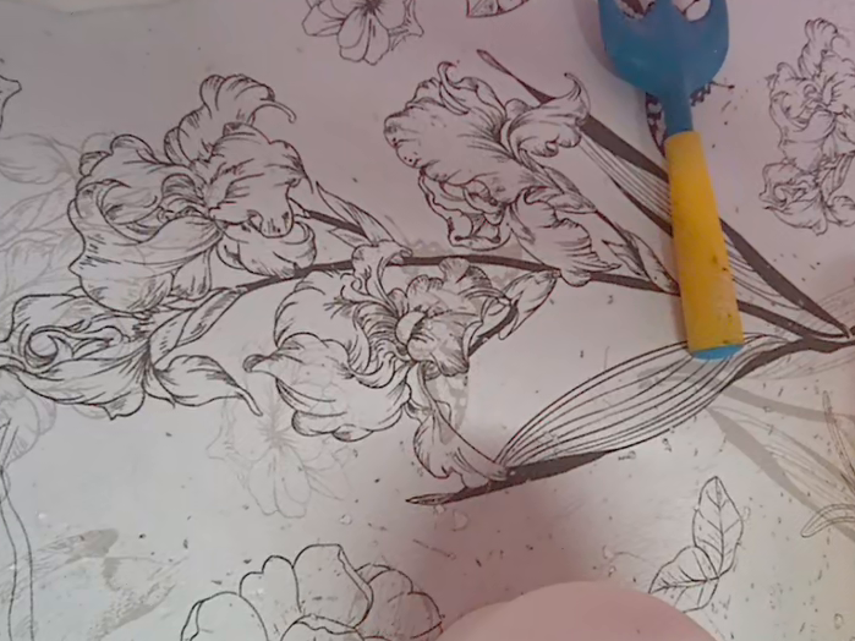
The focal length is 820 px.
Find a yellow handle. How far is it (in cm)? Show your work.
Pixel: (708, 286)
Edge pixels: (677, 133), (718, 355)
Span in the image = sqrt((718 - 677)**2 + (355 - 133)**2) = 226 px
Actual span ~ 10.3 cm
Distance from the camera = focal length * actual span / span in the image = 820 * 10.3 / 226 = 37.4 cm
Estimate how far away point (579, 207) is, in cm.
38.9
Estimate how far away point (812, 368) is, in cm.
42.8
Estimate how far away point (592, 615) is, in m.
0.254
